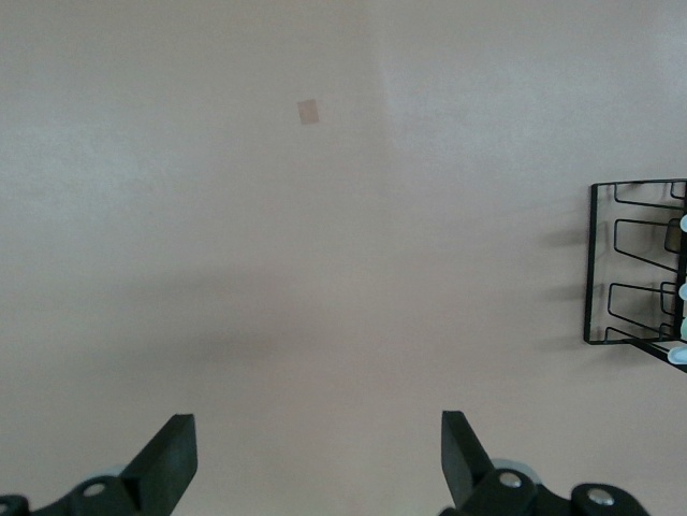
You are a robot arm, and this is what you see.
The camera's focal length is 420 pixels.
Prompt: At what distance from the camera does the holder at pixel x=633, y=263 appear? Measure in cm. Roughly is fine.
Response: The depth is 57 cm.

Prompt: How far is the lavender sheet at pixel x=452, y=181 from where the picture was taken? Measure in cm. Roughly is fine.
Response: This photo doesn't show any lavender sheet.

